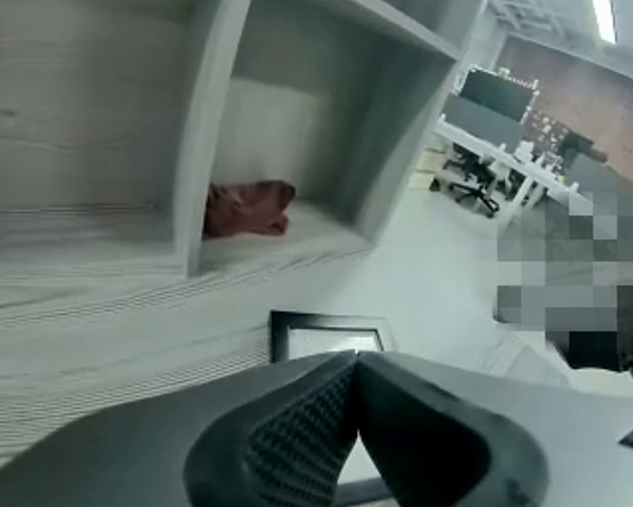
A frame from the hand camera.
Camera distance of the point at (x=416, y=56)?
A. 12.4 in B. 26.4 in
A. 12.4 in
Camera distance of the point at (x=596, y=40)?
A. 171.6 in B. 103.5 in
B. 103.5 in
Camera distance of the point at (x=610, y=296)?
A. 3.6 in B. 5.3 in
B. 5.3 in
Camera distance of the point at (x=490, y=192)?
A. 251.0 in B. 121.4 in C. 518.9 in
B. 121.4 in
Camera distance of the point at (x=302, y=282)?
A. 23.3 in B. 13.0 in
B. 13.0 in
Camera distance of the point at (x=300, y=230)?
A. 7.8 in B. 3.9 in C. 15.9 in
C. 15.9 in
